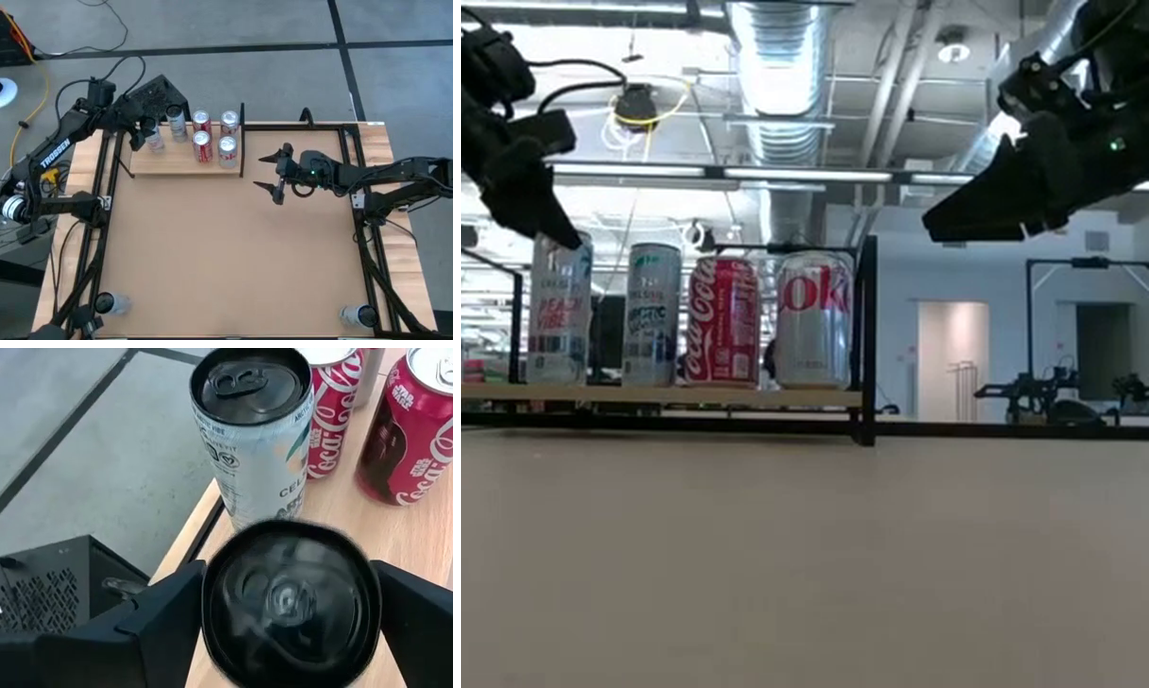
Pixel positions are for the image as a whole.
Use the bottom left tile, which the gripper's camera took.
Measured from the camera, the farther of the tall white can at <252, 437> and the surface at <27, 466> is the surface at <27, 466>.
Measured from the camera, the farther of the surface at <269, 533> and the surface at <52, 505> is the surface at <52, 505>.
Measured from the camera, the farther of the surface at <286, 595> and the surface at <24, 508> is the surface at <24, 508>.
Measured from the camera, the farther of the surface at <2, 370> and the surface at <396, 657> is the surface at <2, 370>.
